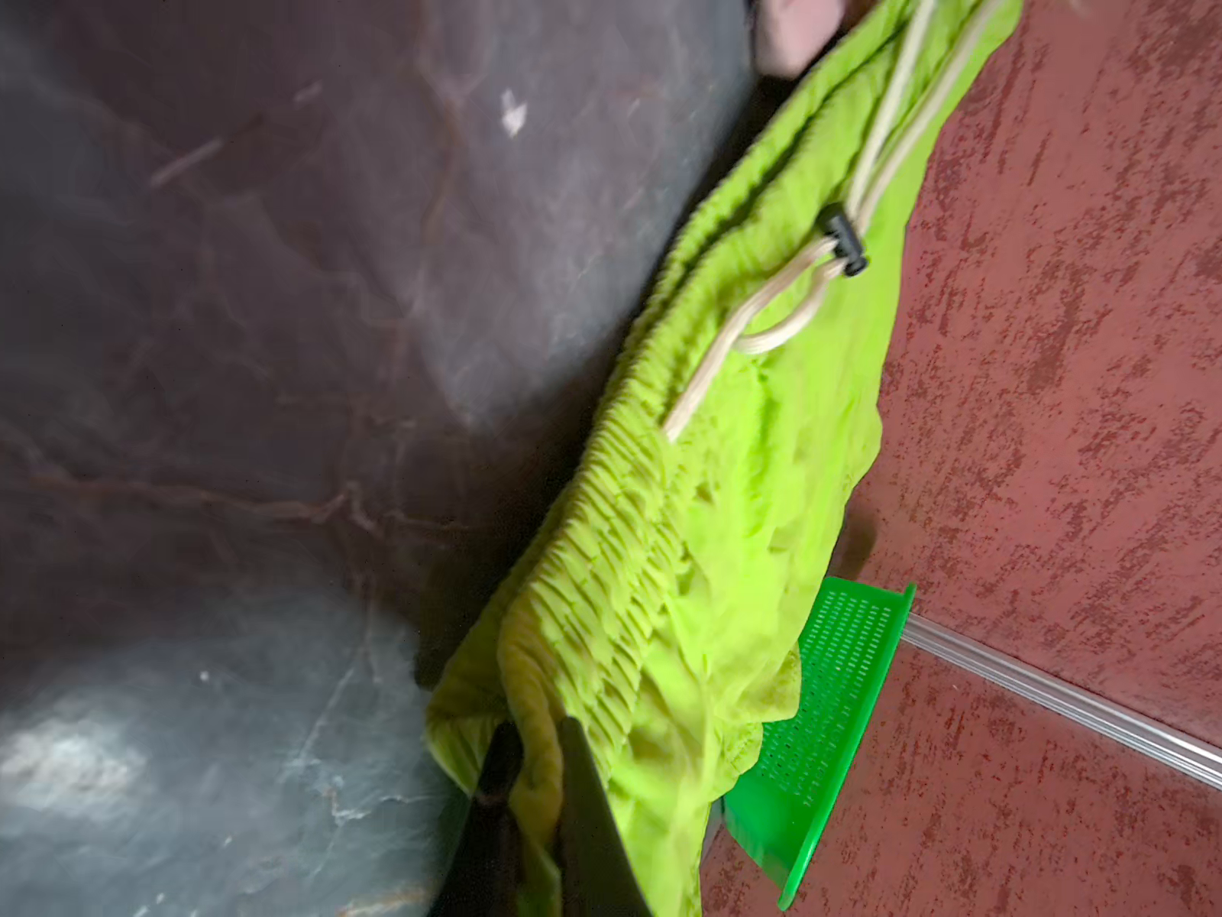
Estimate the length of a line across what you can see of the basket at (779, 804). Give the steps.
Physical size ≈ 32.9 cm
Edge pixels: (754, 860), (873, 588)
Size in the image = √((873 − 754)² + (860 − 588)²) = 297 px
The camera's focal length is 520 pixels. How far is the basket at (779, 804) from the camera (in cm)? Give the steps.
Depth = focal length × physical size ÷ size in the image = 520 × 32.9 ÷ 297 = 57.6 cm
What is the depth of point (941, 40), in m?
0.161
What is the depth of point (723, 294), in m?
0.144
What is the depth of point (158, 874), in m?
0.088
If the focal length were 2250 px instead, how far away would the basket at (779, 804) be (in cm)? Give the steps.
Depth = focal length × physical size ÷ size in the image = 2250 × 32.9 ÷ 297 = 249.2 cm
